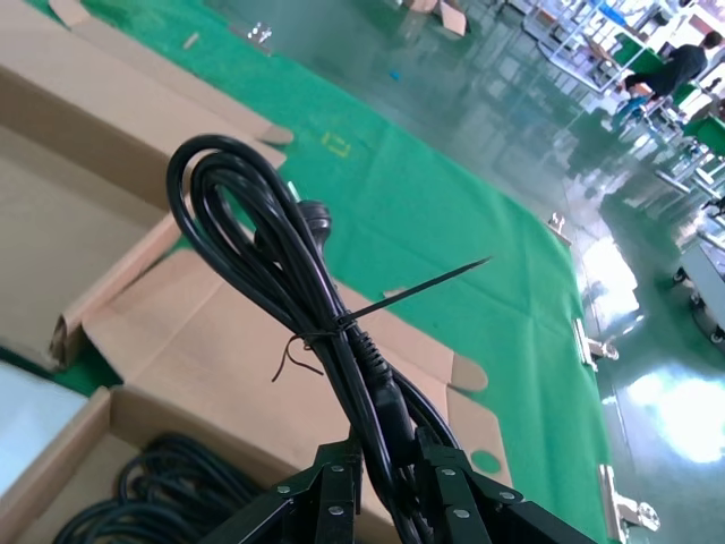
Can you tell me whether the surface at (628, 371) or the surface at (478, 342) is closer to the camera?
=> the surface at (478, 342)
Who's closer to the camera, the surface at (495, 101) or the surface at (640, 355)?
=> the surface at (640, 355)
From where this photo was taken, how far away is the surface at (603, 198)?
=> approximately 3.74m
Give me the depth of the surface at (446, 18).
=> approximately 3.93m
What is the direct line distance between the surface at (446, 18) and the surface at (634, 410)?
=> approximately 3.49m
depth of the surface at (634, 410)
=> approximately 2.14m
